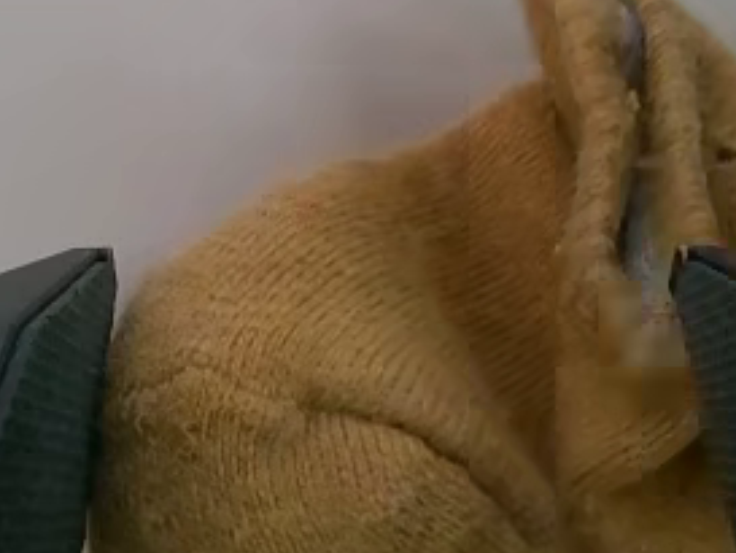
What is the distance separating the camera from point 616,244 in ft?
0.379

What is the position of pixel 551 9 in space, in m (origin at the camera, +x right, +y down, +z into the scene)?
(0.022, -0.032, 0.126)

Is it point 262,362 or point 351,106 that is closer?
point 262,362

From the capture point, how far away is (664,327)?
0.112m

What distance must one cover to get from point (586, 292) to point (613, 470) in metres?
0.018

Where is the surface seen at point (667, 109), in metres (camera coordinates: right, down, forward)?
(0.034, -0.019, 0.122)

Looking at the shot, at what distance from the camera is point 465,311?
4.68 inches

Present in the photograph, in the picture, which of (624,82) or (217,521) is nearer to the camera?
(217,521)

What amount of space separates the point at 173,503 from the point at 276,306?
2.0 cm

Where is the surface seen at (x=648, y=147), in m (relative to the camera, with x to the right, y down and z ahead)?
(0.032, -0.015, 0.122)

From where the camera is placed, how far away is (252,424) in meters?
0.088

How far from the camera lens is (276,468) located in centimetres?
8.8

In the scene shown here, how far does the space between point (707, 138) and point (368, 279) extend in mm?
49

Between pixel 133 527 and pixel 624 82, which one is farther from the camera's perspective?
pixel 624 82

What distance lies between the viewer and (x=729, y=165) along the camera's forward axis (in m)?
0.128

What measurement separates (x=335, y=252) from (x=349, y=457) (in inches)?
0.91

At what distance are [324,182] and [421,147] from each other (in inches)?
0.72

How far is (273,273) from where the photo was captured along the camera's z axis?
0.100m

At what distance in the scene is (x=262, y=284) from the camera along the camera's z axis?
98mm

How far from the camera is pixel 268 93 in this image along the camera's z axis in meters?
0.130
